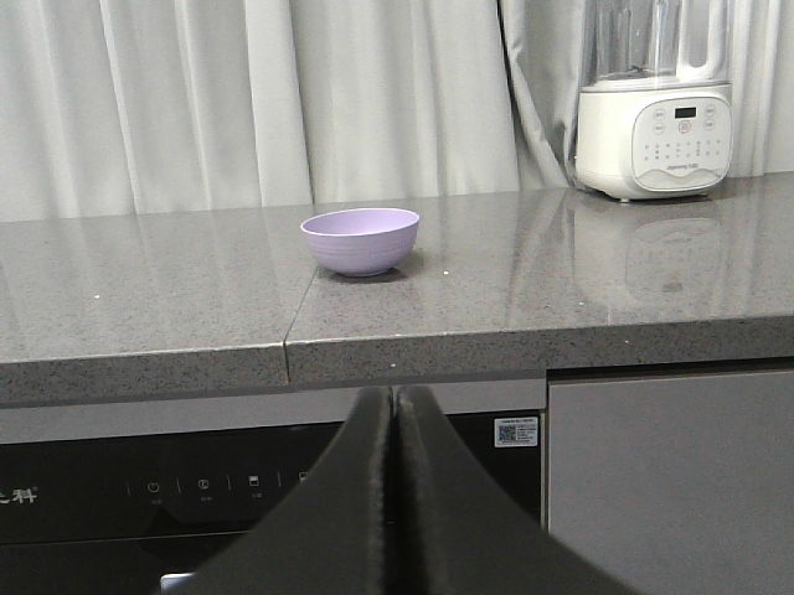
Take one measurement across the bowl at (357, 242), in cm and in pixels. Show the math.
Actual size ≈ 11.4 cm
Edges: (308, 242), (413, 242)
Size in the image = 413 - 308 = 105 px
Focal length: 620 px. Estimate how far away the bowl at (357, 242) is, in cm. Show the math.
Depth = focal length * actual size / size in the image = 620 * 11.4 / 105 = 67.3 cm
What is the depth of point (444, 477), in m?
0.084
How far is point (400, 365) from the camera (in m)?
0.533
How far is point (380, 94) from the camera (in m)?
1.095
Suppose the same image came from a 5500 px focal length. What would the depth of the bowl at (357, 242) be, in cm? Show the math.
Depth = focal length * actual size / size in the image = 5500 * 11.4 / 105 = 597.1 cm
